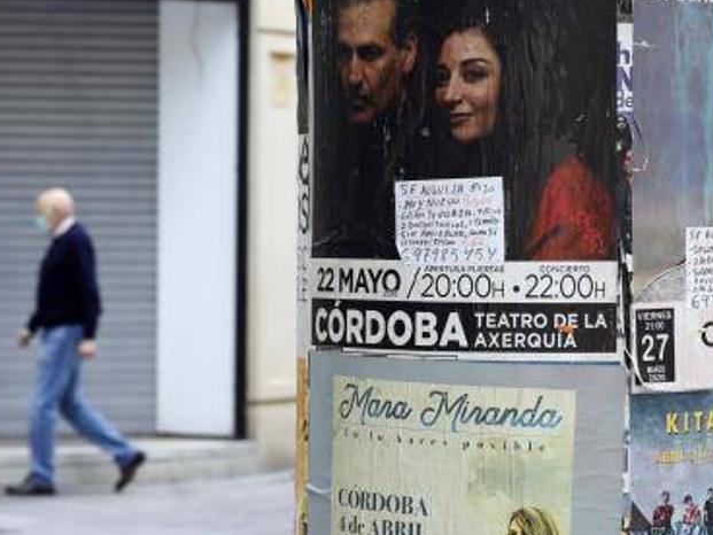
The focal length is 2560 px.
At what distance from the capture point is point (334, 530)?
5.85m

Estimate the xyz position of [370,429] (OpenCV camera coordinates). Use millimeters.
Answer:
(31, 363, 5737)

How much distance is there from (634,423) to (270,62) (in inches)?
492

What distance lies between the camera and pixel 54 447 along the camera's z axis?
16.4 meters

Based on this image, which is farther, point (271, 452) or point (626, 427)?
point (271, 452)

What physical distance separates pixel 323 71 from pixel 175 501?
1041cm

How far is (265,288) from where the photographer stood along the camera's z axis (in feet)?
58.3

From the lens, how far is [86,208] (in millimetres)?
18039

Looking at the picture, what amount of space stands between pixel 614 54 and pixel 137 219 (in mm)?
12715

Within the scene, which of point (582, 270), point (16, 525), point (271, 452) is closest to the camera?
point (582, 270)

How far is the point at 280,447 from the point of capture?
701 inches

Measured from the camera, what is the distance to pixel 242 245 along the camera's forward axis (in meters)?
17.9

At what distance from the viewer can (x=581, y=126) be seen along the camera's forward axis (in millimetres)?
5544

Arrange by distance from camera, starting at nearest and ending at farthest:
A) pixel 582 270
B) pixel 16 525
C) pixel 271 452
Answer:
1. pixel 582 270
2. pixel 16 525
3. pixel 271 452

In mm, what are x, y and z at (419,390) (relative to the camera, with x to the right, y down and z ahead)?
(139, 271, 5632)

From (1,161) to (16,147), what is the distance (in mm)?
142

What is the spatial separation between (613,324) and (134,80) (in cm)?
1274

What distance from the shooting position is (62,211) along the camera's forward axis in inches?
626

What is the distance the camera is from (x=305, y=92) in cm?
598

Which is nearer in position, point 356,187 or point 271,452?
point 356,187

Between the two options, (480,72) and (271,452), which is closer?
(480,72)

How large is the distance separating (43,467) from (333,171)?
10487mm

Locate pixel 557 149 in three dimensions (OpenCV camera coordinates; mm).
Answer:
(434, -254, 5544)
